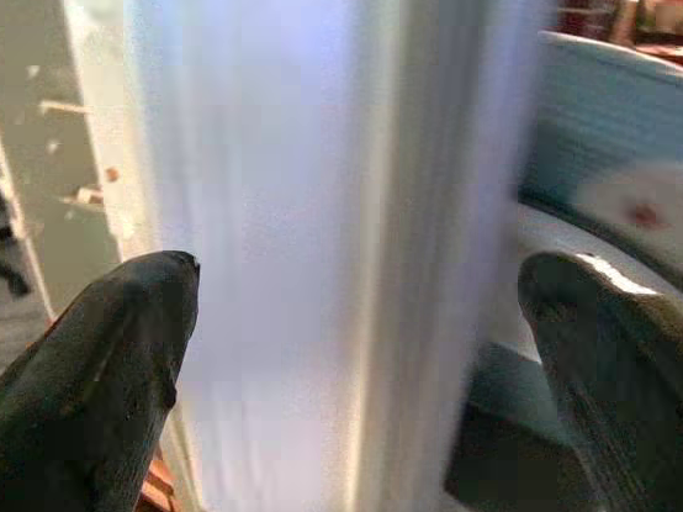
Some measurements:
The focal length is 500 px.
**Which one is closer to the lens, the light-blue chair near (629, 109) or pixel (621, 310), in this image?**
pixel (621, 310)

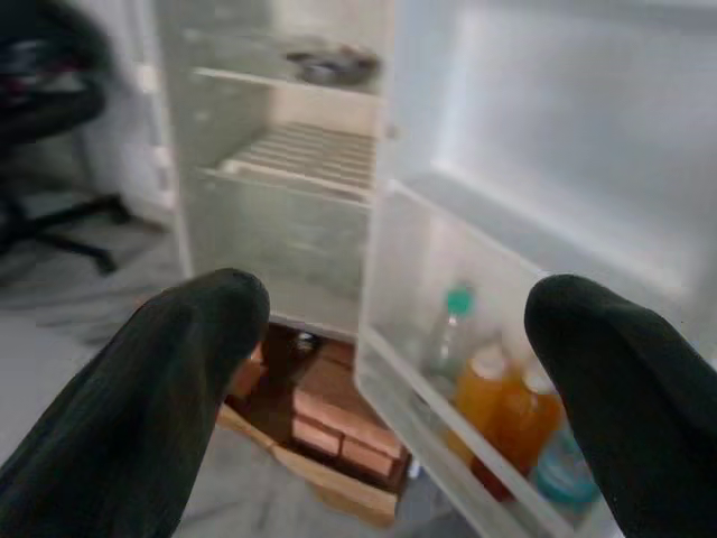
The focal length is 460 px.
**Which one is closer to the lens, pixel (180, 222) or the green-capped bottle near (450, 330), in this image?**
the green-capped bottle near (450, 330)

